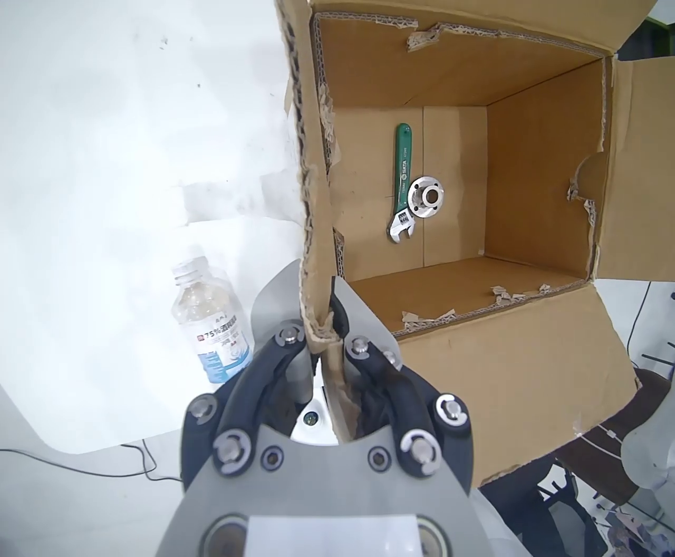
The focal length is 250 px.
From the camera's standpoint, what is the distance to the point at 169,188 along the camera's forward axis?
296 mm

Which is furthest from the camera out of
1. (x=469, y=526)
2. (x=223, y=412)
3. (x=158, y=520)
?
(x=158, y=520)

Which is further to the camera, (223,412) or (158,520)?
(158,520)

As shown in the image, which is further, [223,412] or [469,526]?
[223,412]

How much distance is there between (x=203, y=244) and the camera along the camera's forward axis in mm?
325

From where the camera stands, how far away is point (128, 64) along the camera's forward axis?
9.81 inches

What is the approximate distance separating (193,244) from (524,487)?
5.901ft

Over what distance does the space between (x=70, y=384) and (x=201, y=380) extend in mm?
183

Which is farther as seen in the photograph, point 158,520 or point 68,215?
point 158,520

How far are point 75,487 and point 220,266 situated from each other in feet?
5.152

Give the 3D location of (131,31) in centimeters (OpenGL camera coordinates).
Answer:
(-21.4, 27.0, -24.0)

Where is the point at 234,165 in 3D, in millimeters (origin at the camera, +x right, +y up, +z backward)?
(-117, 142, -306)

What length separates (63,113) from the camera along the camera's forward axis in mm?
247

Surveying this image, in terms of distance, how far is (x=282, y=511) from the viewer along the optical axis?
0.051 meters

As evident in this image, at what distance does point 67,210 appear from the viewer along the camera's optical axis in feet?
0.904

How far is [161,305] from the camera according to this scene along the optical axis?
1.099 ft

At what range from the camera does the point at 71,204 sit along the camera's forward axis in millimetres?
275

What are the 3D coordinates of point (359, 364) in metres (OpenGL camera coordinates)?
(0.010, -0.028, -0.083)

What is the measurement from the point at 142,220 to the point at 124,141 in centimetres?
8.9

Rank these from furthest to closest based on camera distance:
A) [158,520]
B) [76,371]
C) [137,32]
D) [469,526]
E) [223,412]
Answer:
[158,520] > [76,371] > [137,32] > [223,412] > [469,526]

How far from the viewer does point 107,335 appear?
1.081 ft

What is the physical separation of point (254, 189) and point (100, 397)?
38.1 cm

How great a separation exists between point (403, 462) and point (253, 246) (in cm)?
32.1
